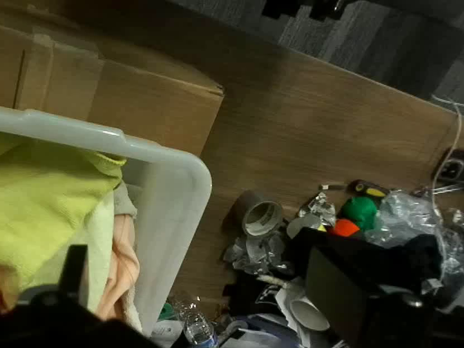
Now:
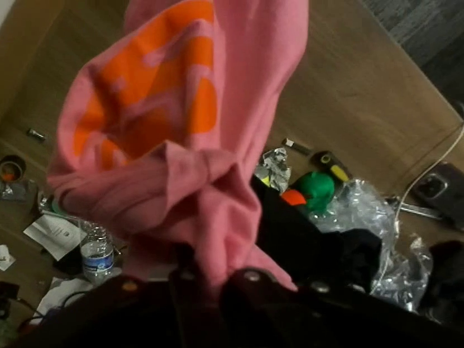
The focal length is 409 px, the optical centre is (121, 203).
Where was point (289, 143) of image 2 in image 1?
[325, 187]
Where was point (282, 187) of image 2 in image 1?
[332, 221]
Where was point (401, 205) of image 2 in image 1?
[433, 192]
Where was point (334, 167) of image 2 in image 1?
[369, 190]
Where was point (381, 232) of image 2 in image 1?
[430, 228]
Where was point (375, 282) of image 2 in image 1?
[442, 266]
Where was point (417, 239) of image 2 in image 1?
[456, 212]
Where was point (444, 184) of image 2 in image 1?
[461, 163]
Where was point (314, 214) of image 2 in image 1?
[369, 235]
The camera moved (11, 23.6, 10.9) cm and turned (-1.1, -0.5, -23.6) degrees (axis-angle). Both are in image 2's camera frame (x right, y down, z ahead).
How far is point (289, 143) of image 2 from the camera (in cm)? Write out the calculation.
Match in image 1: (325, 187)
Lens distortion: small
Corrected for the turn = (325, 187) rotated by (1.1, 0.5, 23.6) degrees = (320, 263)
Disparity in y = 263 - 143 = 120 px
Pixels from centre = 263 - 203 = 60 px
Depth = (focal length * move down - pixels from centre * move ahead) / disparity = (409 * 23.6 - 60 * 10.9) / 120 = (9652.4 - 654) / 120 = 8998.4 / 120 = 75.0 cm
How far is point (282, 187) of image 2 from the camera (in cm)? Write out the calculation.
Match in image 1: (332, 221)
Lens distortion: small
Corrected for the turn = (332, 221) rotated by (1.1, 0.5, 23.6) degrees = (313, 297)
Disparity in y = 297 - 187 = 110 px
Pixels from centre = 297 - 203 = 94 px
Depth = (focal length * move down - pixels from centre * move ahead) / disparity = (409 * 23.6 - 94 * 10.9) / 110 = (9652.4 - 1024.6) / 110 = 8627.8 / 110 = 78.4 cm
